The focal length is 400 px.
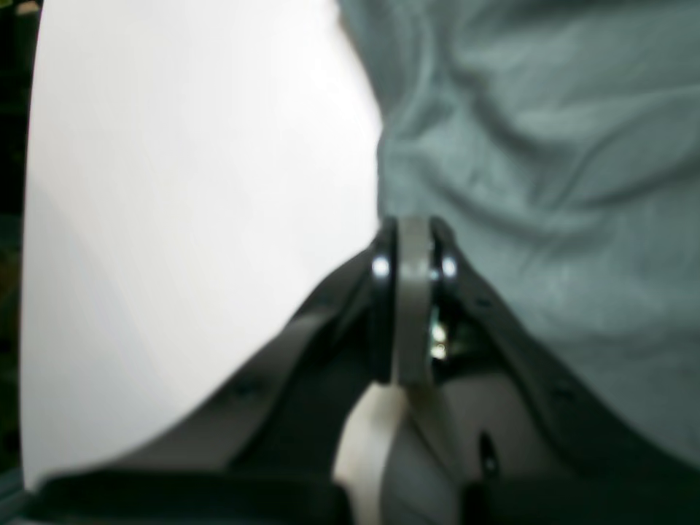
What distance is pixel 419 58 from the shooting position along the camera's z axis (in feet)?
0.566

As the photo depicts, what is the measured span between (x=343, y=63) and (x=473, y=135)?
7.5cm

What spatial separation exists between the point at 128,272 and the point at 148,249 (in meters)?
0.019

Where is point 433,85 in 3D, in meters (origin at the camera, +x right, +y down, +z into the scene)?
(0.037, -0.078, 0.172)

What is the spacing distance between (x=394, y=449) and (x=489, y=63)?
0.571 ft

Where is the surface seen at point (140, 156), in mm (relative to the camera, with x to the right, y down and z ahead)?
(-117, -60, 244)

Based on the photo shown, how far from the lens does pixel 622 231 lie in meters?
0.134

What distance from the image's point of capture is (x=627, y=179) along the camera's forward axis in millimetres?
132

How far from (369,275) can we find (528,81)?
12.3 centimetres

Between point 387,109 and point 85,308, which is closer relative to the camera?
point 387,109

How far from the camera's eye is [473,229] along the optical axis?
15.4cm

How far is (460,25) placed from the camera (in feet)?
0.555

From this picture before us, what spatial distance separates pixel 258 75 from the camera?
21.2 cm

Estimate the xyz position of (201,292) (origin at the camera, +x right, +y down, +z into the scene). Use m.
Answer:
(-0.078, 0.016, 0.225)

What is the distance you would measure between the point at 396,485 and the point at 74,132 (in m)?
0.273

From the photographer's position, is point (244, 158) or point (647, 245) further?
point (244, 158)

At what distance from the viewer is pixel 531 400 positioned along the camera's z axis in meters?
0.060

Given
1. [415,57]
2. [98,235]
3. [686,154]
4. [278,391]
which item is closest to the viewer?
[278,391]

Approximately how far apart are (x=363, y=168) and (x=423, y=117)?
0.036 metres

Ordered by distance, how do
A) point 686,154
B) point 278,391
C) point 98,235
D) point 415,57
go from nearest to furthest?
point 278,391
point 686,154
point 415,57
point 98,235

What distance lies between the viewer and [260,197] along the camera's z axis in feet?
0.692

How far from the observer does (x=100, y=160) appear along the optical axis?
255 mm
